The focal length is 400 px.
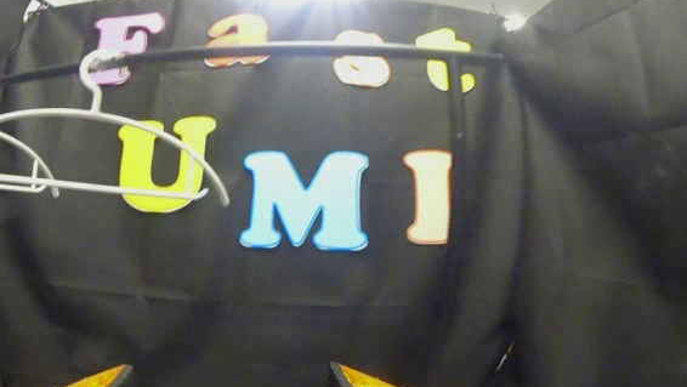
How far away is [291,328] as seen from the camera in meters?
0.976

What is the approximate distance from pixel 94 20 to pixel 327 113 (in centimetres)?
90.8

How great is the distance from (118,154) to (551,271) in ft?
4.097

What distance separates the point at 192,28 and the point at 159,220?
711mm

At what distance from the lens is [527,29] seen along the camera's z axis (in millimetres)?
1049

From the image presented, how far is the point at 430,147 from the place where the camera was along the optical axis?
1130 millimetres

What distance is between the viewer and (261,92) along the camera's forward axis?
1.080 meters

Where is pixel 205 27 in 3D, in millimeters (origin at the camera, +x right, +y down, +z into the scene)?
(-407, -618, 1094)

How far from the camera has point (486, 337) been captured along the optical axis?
3.393 ft

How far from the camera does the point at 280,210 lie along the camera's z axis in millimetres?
1030

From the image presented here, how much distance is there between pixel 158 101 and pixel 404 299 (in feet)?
3.161

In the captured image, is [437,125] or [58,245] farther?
[437,125]

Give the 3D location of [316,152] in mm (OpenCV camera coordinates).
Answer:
(-73, -129, 1073)

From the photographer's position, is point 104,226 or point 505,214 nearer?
point 104,226

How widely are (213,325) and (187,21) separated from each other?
42.35 inches

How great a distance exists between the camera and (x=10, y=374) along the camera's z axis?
2.422 ft

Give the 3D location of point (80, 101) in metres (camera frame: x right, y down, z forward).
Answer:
(-0.793, -0.345, 0.977)

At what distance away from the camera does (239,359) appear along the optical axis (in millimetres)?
931

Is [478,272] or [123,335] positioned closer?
[123,335]

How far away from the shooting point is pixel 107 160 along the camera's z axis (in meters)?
0.963

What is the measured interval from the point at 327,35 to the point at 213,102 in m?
0.439
